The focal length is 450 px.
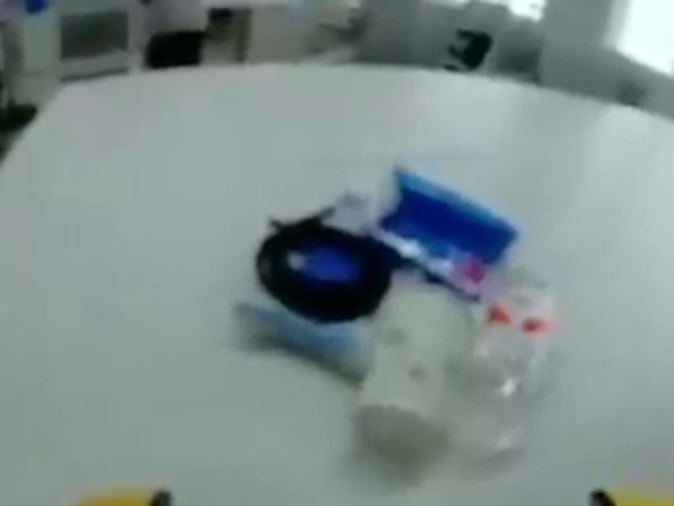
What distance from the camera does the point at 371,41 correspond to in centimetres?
222.6

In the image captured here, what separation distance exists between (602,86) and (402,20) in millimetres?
1185

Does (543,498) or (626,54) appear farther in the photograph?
(626,54)

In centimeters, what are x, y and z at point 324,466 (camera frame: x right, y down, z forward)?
(-0.9, 12.3, 24.2)

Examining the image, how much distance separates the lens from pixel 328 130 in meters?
0.685

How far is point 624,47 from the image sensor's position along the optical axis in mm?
2244

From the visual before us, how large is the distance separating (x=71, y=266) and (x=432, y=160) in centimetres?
48.5

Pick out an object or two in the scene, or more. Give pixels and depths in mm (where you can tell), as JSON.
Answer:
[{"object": "flat blue packet", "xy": [447, 222], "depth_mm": 405}, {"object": "large white round-cornered table", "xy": [100, 345], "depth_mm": 299}, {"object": "coiled black cable", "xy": [313, 264]}]

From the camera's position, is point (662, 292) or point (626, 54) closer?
point (662, 292)

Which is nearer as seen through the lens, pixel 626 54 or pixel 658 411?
pixel 658 411

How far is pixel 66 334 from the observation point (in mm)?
303

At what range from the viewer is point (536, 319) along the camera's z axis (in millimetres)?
287

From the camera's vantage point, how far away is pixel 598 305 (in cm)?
39.6

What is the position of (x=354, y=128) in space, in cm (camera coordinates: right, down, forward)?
(2.5, -19.9, 70.5)

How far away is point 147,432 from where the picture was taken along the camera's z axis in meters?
0.246

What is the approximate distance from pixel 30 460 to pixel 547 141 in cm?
92.6

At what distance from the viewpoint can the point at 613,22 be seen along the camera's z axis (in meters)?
2.262

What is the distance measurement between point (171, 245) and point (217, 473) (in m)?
0.235
